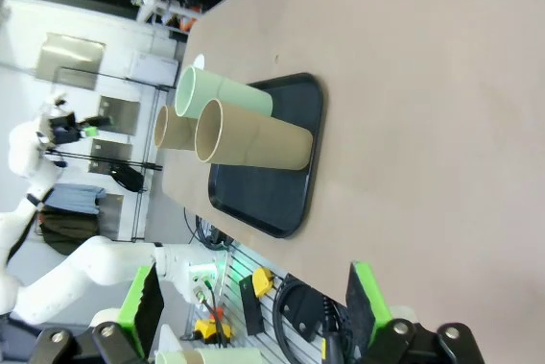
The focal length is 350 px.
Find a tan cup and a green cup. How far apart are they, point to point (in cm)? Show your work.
Tan cup: at (238, 136), depth ≈ 42.9 cm
Green cup: at (200, 86), depth ≈ 52.7 cm
Gap across the image ≈ 11.0 cm
Depth gap = 52.7 - 42.9 = 9.8 cm
Straight-line distance = √(gap across the image² + depth gap²) = √(11.0² + 9.8²) = 14.7 cm
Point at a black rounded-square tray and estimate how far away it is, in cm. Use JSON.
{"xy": [268, 199], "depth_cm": 59.5}
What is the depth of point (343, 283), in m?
0.42
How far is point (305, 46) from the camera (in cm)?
55.4
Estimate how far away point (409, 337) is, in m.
0.09
